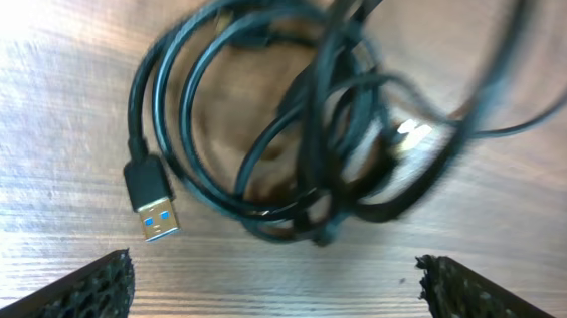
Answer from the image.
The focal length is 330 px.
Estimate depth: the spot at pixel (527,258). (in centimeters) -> 34.5cm
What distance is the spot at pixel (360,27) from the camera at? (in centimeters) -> 18.9cm
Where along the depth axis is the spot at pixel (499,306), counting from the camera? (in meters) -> 0.066m
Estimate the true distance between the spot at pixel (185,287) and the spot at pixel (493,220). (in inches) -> 10.8in
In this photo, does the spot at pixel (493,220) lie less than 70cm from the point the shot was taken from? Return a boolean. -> true
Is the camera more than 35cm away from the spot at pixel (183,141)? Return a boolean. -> false
